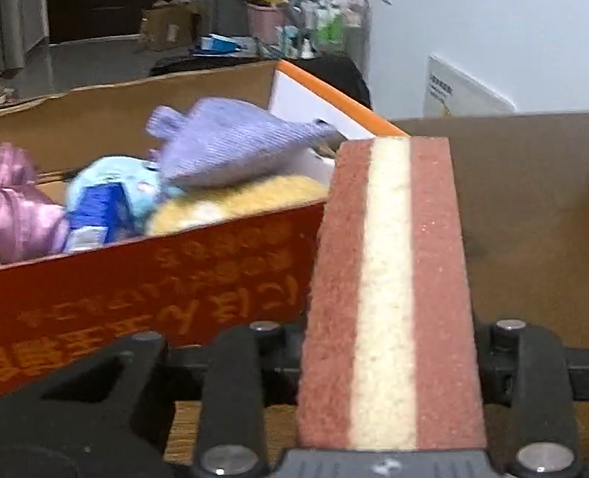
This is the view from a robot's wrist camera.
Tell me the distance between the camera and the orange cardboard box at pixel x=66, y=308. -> 206 mm.
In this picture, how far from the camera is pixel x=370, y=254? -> 114 mm.
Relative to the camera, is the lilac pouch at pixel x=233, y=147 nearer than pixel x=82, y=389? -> No.
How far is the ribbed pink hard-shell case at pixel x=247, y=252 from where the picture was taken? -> Not visible.
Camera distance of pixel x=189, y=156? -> 257 mm.
